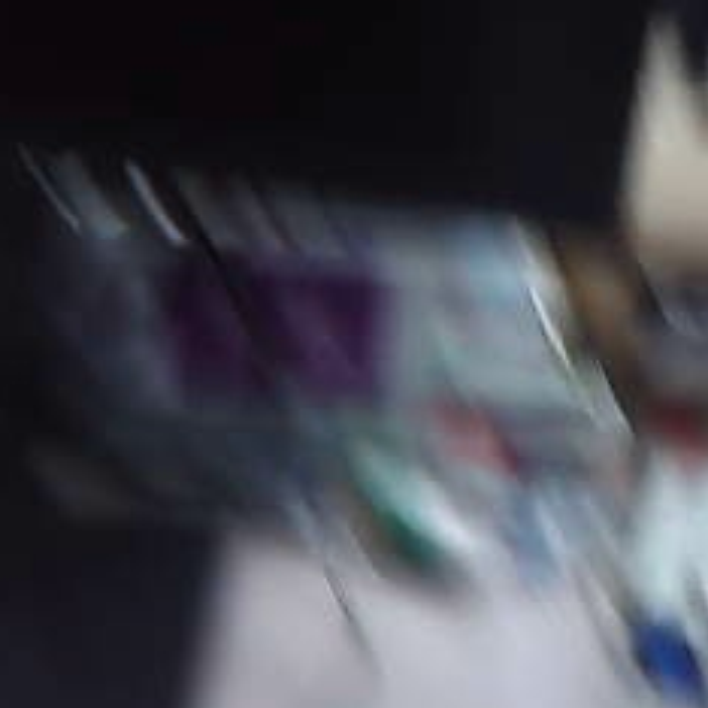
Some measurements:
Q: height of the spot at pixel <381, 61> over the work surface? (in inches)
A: 12.6 inches.
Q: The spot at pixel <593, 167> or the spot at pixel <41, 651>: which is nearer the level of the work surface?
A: The spot at pixel <41, 651>.
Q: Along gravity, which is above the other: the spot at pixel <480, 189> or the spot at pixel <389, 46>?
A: The spot at pixel <389, 46>.
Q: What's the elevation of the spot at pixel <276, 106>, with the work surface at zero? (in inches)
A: 11.7 inches.
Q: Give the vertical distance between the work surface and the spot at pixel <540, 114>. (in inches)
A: 12.1 inches.
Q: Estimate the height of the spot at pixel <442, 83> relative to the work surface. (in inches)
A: 12.4 inches.
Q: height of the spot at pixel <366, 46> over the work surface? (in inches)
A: 12.8 inches.
